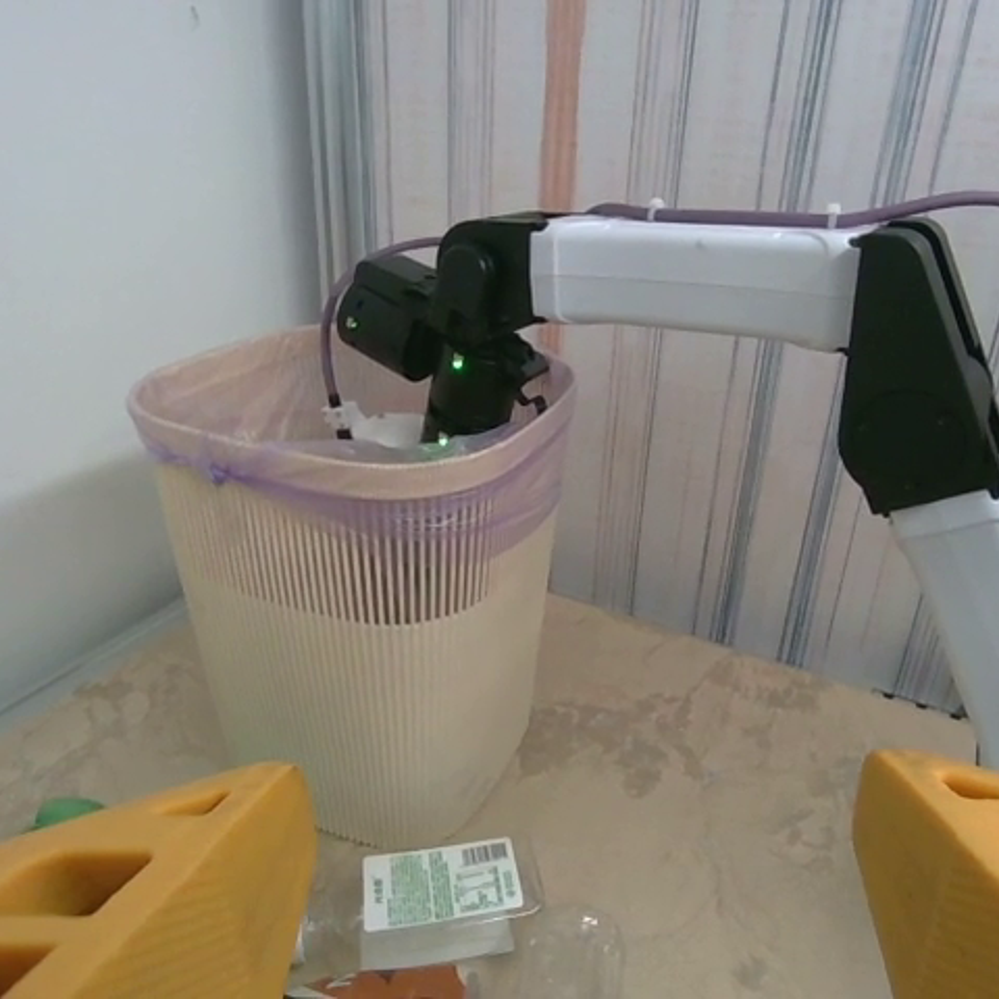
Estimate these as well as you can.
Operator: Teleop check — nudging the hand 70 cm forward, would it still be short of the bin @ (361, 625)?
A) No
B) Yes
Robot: A
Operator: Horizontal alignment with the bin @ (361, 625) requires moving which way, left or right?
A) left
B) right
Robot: A
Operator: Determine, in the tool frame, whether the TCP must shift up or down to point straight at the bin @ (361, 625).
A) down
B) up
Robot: A
